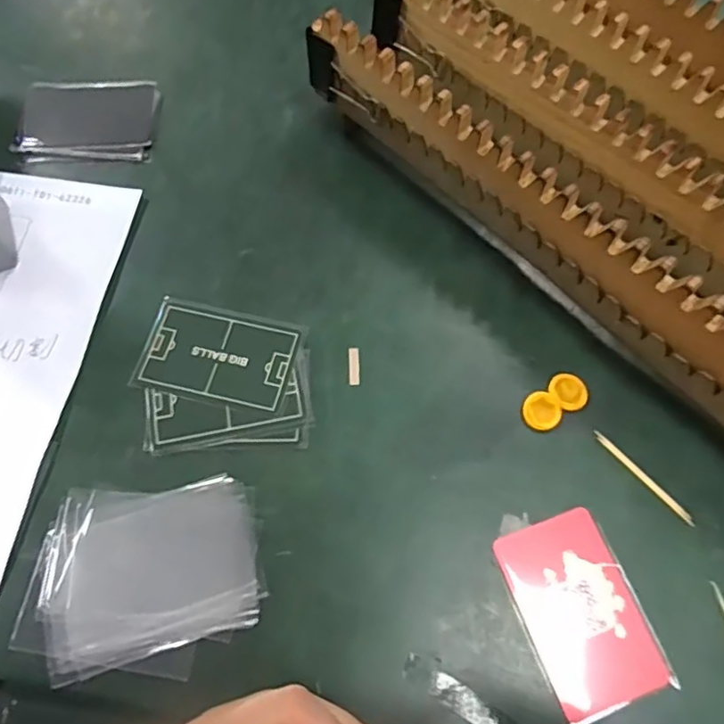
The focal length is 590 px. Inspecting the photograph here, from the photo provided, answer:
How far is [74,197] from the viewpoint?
0.373m

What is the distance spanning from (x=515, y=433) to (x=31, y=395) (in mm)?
267

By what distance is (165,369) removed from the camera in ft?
1.083

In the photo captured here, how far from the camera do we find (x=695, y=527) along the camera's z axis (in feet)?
0.991

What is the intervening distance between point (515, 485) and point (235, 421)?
0.153m

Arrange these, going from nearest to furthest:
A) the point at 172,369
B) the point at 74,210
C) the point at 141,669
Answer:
the point at 141,669
the point at 172,369
the point at 74,210

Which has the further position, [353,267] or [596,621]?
[353,267]

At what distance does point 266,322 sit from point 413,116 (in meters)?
0.143

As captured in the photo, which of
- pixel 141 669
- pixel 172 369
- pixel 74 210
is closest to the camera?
pixel 141 669

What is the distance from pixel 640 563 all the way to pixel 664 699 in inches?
2.35

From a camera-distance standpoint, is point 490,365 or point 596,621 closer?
point 596,621

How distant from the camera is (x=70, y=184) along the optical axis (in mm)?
383

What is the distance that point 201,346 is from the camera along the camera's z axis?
33.3cm

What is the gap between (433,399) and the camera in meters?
0.325

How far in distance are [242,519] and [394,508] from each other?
79 millimetres

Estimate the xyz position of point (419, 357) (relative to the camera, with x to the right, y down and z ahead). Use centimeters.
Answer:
(3.3, -0.2, 33.6)

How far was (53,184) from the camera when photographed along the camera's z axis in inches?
15.02

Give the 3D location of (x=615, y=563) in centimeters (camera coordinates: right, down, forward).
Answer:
(12.7, 10.1, 29.5)

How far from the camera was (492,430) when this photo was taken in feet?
1.046

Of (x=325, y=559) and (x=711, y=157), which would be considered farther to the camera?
(x=711, y=157)

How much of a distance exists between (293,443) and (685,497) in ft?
0.678

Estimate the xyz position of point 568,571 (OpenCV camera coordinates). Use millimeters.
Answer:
(103, 104, 293)

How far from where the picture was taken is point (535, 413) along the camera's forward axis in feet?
1.053
